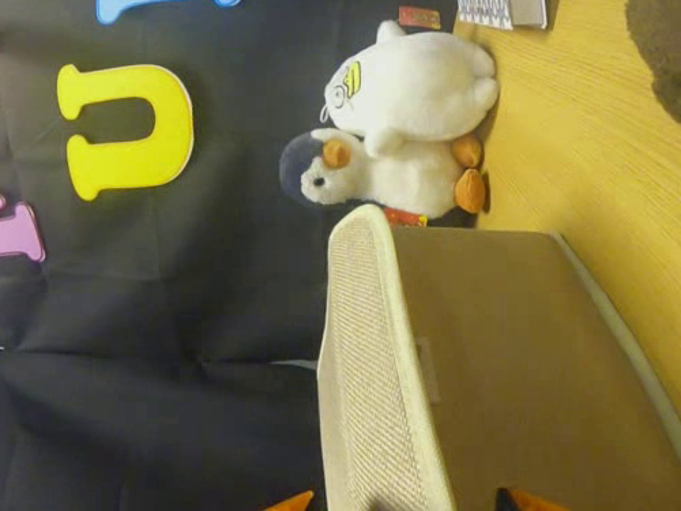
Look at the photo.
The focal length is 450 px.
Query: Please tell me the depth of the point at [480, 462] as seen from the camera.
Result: 14.7 centimetres
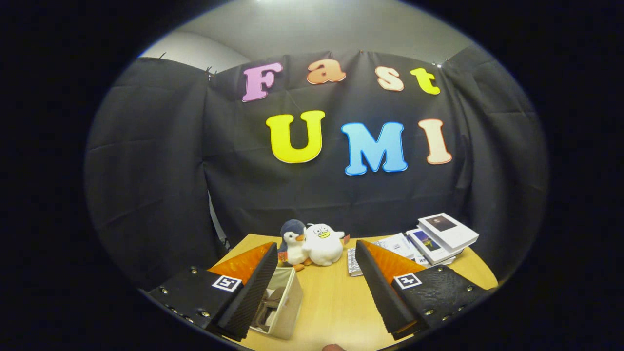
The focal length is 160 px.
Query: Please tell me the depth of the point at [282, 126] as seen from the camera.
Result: 80.6 centimetres
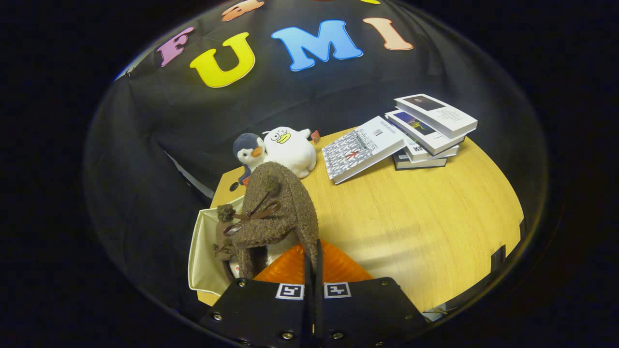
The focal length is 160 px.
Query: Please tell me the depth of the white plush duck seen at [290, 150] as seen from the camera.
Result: 46.8 centimetres
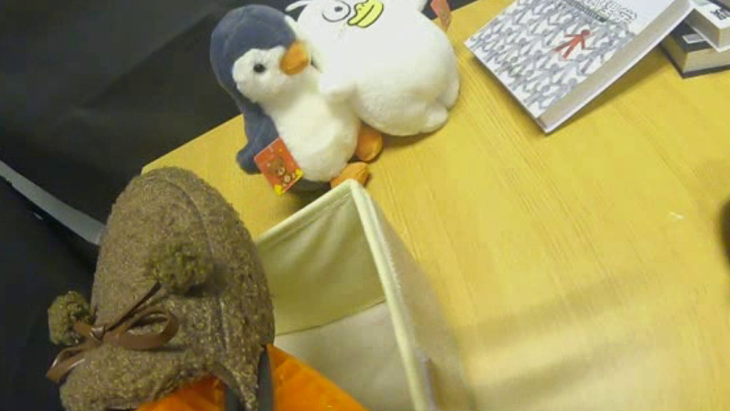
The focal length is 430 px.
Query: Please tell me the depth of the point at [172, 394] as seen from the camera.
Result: 10.5 centimetres
